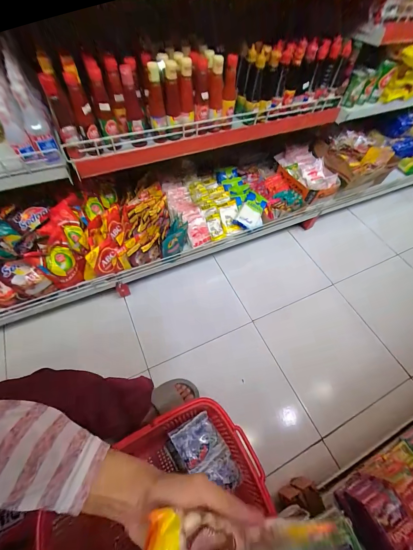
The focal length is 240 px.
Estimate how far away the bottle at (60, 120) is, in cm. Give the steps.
Endpoints: (46, 73), (77, 159)
Actual span ≈ 19.7 cm
Span in pixels = √((77 − 46)² + (159 − 73)²) = 91 px
Depth = focal length × actual span / span in pixels = 240 × 19.7 / 91 = 52.0 cm
